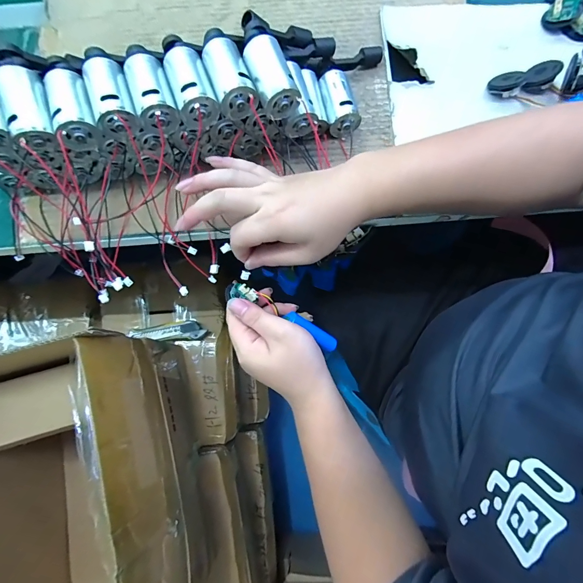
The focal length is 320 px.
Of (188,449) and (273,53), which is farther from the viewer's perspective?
(188,449)

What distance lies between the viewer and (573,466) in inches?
7.09

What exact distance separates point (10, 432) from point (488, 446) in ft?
1.667

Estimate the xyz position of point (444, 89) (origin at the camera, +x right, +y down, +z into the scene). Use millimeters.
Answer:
(210, -277, 446)

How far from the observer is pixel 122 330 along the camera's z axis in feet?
1.928

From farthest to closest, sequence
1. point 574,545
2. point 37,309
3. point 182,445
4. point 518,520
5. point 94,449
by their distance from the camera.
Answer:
point 37,309 → point 182,445 → point 94,449 → point 518,520 → point 574,545

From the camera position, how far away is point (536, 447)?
202mm

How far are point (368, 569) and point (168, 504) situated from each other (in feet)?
0.746

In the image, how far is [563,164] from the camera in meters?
0.262

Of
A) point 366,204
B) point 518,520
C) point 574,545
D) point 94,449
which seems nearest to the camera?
point 574,545

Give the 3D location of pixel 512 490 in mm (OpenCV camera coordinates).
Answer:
(132, 119, 193)

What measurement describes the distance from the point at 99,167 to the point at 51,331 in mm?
388

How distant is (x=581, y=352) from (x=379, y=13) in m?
0.433

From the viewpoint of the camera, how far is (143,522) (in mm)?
329

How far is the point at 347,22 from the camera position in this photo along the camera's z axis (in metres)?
0.401

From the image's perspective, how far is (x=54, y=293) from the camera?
1.965 ft

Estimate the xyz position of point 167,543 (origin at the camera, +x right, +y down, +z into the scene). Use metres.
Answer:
(-0.133, 0.270, 0.347)

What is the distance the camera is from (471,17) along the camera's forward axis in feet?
1.302

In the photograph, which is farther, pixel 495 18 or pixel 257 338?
pixel 495 18

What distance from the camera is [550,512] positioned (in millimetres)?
171

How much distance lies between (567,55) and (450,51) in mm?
136

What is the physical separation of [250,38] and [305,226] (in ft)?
0.589
